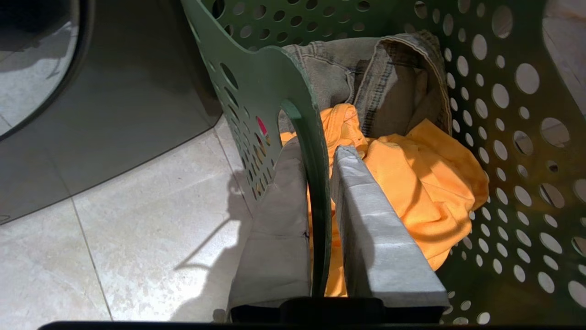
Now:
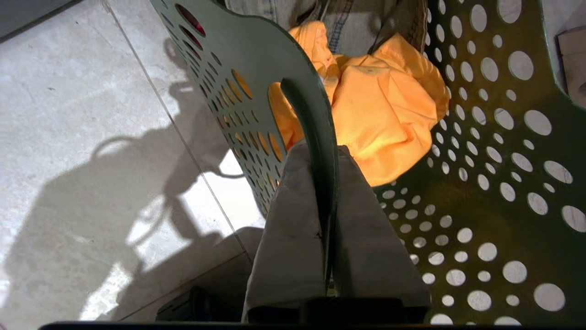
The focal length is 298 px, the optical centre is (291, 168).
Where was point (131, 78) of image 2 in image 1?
[223, 172]
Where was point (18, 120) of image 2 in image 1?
[160, 196]
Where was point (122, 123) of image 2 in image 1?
[214, 198]
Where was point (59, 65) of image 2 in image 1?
[186, 165]
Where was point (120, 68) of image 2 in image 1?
[217, 167]
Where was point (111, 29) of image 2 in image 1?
[216, 145]
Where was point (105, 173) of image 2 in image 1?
[199, 230]
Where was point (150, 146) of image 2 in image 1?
[228, 214]
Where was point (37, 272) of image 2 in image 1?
[147, 295]
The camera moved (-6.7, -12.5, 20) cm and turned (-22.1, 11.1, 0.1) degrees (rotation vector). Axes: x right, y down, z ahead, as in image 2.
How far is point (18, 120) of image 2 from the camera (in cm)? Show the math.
In image 1: (160, 196)
Lens distortion: small
Without the rotation = (160, 196) rotated by (22.1, -11.1, -0.1) degrees = (75, 75)
Parallax in x = 75 - 18 = 57 px
Pixels from centre = 75 - 291 = -216 px
Depth = (focal length * move right - pixels from centre * move ahead) / parallax = (298 * (-6.7) - (-216) * 20) / 57 = (-1996.6 - (-4320)) / 57 = 2323.4 / 57 = 40.8 cm
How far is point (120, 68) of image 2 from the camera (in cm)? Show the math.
In image 1: (217, 167)
Lens distortion: small
Without the rotation = (217, 167) rotated by (22.1, -11.1, -0.1) degrees = (141, 41)
Parallax in y = 41 - 68 = -27 px
Pixels from centre = 41 - 168 = -127 px
Depth = (focal length * move down - pixels from centre * move ahead) / parallax = (298 * (-12.5) - (-127) * 20) / (-27) = (-3725 - (-2540)) / (-27) = -1185 / (-27) = 43.9 cm
